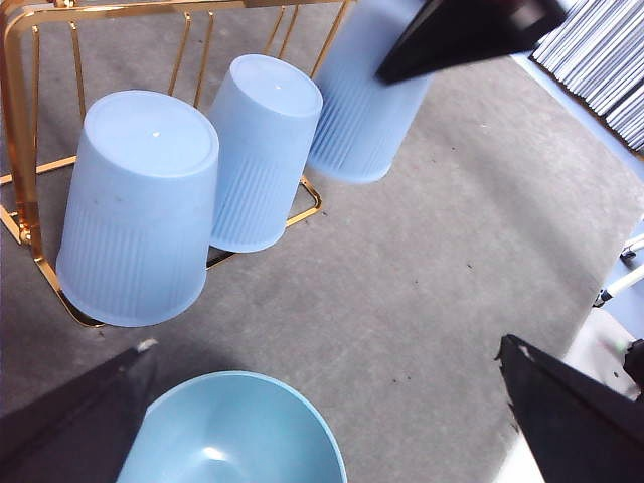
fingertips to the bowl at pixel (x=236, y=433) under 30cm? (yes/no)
yes
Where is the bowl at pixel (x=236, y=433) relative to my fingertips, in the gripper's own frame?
left 5.7cm, then down 13.4cm, then forward 11.4cm
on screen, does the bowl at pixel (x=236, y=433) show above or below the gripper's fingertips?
below
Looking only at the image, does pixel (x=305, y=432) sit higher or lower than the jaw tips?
lower
